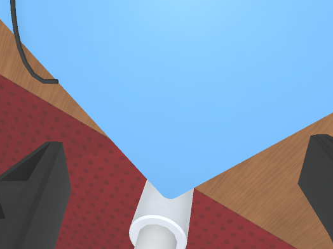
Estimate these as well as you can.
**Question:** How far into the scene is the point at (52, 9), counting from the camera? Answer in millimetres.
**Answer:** 382 millimetres or so.

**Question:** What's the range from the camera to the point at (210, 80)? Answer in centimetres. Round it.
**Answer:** Its depth is about 39 centimetres.

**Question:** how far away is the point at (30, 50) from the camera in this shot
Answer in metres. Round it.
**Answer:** About 0.41 metres.

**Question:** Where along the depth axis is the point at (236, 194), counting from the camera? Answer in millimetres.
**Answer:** Roughly 463 millimetres.

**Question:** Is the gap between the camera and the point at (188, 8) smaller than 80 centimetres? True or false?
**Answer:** True

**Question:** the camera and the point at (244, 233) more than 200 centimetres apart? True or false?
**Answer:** False

